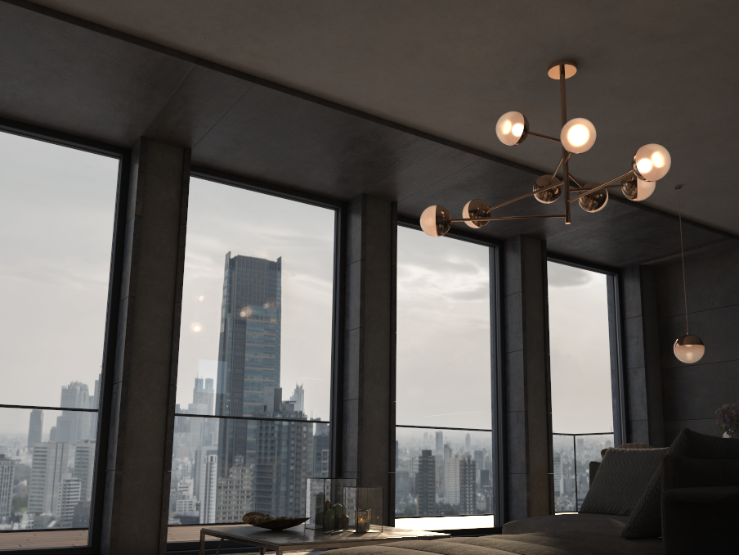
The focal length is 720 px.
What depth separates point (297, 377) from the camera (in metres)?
6.02

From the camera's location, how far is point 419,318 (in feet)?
22.5

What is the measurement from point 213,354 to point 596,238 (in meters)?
4.16

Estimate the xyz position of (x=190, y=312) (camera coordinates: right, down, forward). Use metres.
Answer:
(-1.39, 0.27, 5.64)

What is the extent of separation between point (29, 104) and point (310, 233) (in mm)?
2369

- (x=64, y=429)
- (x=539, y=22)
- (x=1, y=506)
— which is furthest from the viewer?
(x=64, y=429)

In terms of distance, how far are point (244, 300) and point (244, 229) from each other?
60 cm

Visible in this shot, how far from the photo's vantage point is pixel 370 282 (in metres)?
6.30

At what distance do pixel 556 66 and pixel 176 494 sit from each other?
393cm

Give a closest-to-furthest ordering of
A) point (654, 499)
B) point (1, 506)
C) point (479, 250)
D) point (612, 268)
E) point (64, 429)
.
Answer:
point (654, 499), point (1, 506), point (64, 429), point (479, 250), point (612, 268)

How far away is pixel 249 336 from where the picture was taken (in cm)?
587

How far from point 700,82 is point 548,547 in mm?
3486

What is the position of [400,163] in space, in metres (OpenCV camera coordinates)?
(0.24, -0.90, 5.80)

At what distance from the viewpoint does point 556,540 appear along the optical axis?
248 centimetres

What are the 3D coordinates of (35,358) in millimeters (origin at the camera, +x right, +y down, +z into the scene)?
(-2287, 560, 4970)

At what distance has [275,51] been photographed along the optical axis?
14.5 feet

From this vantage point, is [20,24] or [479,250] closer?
[20,24]

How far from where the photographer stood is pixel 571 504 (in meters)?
7.44

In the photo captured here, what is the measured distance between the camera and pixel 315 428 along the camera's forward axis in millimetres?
6003

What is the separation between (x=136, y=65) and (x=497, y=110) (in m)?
2.35

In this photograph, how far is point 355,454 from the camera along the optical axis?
586 centimetres

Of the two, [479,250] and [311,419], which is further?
[479,250]

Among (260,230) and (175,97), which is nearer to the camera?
(175,97)
